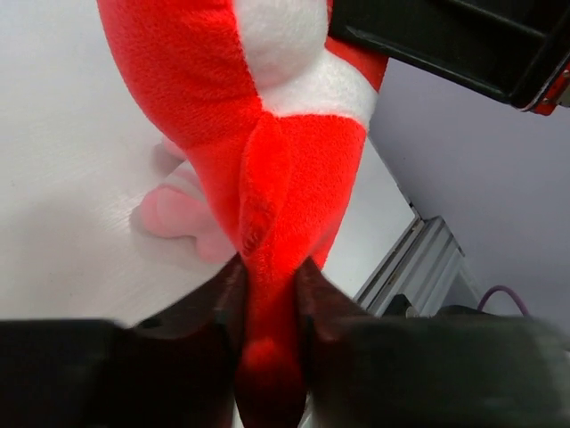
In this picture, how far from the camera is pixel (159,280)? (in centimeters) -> It's roughly 30.8cm from the lens.
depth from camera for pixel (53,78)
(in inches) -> The camera is 12.0in from pixel (53,78).
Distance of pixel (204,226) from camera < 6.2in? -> no
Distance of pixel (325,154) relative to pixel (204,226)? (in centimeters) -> Roughly 18.9cm in a straight line.
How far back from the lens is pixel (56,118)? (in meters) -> I'd say 0.297m.
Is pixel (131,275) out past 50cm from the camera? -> no
